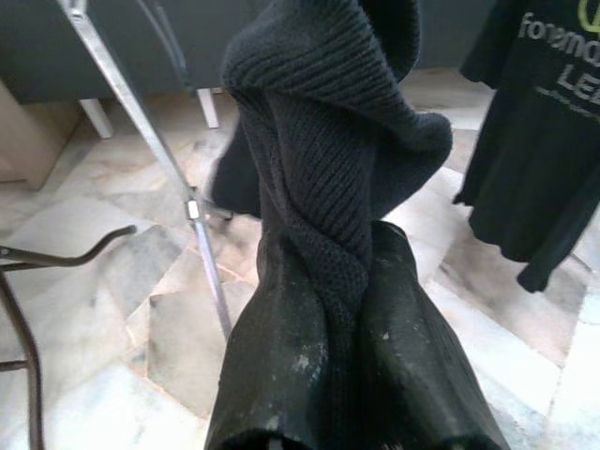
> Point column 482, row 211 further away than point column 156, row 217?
no
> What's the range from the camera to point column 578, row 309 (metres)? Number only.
0.841
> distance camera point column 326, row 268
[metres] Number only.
0.063
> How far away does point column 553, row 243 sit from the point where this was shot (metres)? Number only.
0.695
